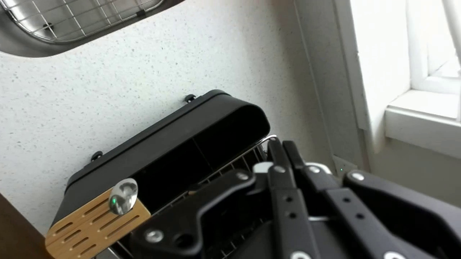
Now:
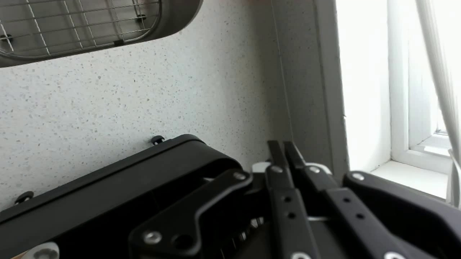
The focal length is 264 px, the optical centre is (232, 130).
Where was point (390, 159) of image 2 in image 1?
[410, 88]
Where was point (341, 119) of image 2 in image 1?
[355, 56]
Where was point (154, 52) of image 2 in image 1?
[174, 18]
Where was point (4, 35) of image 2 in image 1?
[46, 24]
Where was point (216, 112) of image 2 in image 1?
[238, 66]
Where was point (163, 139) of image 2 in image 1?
[195, 97]
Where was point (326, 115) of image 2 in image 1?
[343, 54]
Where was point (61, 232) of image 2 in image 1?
[133, 172]
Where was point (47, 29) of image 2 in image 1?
[78, 12]
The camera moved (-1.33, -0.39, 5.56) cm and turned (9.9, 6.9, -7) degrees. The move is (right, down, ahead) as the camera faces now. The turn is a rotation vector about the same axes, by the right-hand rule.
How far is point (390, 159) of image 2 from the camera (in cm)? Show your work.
Match in image 1: (410, 88)
Lens distortion: small
Without the rotation = (410, 88) rotated by (-9.9, -6.9, 7) degrees = (367, 154)
Shift in x = 367 - 390 = -23 px
Pixels from centre = 367 - 232 = 135 px
Depth = (focal length * move right - pixels from centre * move ahead) / shift = (264 * (-1.33) - 135 * 5.56) / (-23) = (-351.12 - 750.6) / (-23) = -1101.72 / (-23) = 47.9 cm
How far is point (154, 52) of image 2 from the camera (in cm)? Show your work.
Match in image 1: (174, 18)
Lens distortion: small
Without the rotation = (174, 18) rotated by (-9.9, -6.9, 7) degrees = (155, 58)
Shift in y = 58 - 52 = 6 px, too small to triangulate
Estimated depth: about 42.1 cm
